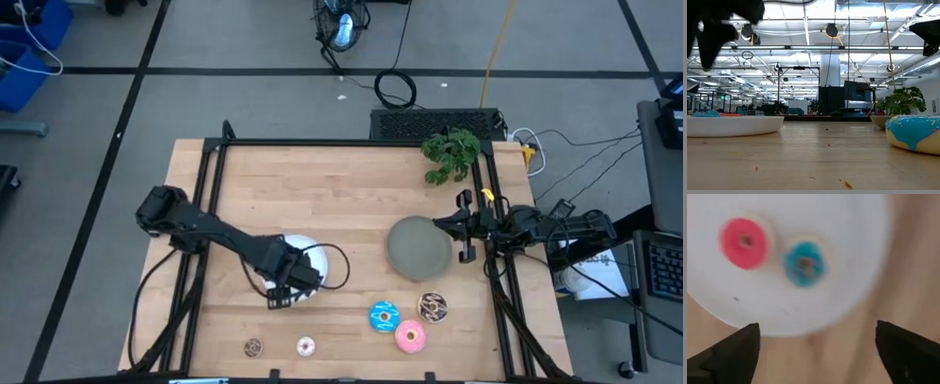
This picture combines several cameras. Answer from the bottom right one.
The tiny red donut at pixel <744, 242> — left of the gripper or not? Yes.
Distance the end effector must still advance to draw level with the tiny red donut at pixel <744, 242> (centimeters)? 10.9 cm.
